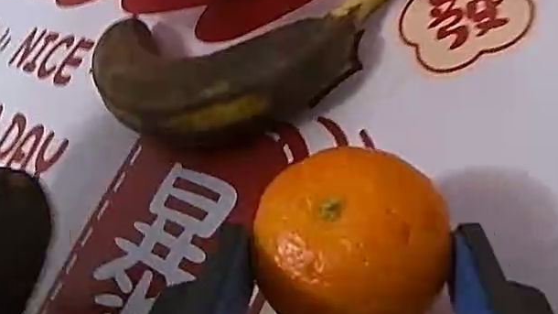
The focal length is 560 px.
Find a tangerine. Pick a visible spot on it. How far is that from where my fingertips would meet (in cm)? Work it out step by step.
Where the fingertips would meet: at (354, 245), depth: about 12.9 cm
Tangerine: at (349, 231), depth: about 10.7 cm
Forward = object depth - fingertip depth = 10.7 - 12.9 = -2.2 cm
Right of the fingertips: about -0.1 cm
Down from the fingertips: about -0.9 cm
Total distance = sqrt(forward^2 + right^2 + down^2) = sqrt((-2.2)^2 + (-0.1)^2 + (-0.9)^2) = 2.4 cm
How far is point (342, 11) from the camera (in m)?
0.202
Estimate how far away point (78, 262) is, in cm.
19.6
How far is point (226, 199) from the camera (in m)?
0.188
